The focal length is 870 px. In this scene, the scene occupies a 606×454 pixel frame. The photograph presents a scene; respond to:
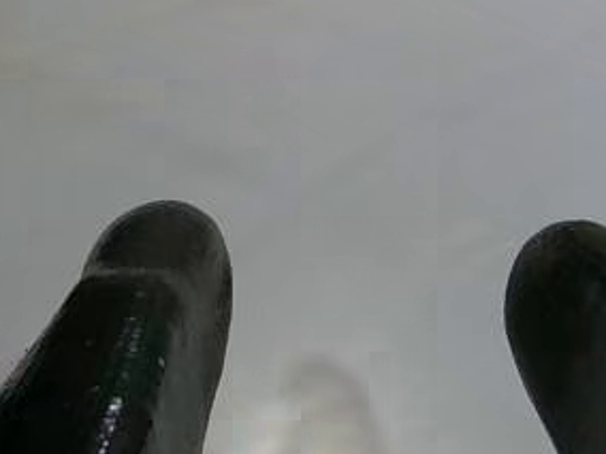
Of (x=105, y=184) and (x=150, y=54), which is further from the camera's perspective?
(x=150, y=54)

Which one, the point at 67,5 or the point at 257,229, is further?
the point at 67,5

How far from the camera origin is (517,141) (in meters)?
0.264

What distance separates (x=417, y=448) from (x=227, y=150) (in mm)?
107

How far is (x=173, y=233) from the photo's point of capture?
91mm

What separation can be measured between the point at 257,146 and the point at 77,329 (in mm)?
171

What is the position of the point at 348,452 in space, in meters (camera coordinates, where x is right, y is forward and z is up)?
(0.008, 0.154, -0.040)

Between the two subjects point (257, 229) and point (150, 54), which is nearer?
point (257, 229)

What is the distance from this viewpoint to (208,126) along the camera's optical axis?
9.65 inches

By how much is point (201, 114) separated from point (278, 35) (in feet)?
0.237

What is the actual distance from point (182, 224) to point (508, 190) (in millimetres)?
161

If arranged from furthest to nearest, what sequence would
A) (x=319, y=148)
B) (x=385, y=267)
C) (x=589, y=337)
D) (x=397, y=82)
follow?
(x=397, y=82), (x=319, y=148), (x=385, y=267), (x=589, y=337)

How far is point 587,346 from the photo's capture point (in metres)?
0.083

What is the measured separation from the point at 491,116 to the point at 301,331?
129 millimetres

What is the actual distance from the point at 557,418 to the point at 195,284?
0.041 m

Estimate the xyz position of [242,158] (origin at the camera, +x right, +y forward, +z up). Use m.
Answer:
(-0.016, 0.233, 0.018)

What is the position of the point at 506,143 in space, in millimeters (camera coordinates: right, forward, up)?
(62, 262, 25)

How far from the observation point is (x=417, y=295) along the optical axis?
193 millimetres

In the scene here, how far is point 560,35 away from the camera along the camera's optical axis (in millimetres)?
349

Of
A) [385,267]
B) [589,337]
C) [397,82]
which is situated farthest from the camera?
[397,82]

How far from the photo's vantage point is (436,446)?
15.9 centimetres

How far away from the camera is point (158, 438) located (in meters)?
0.067

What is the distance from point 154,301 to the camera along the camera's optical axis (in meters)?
0.075
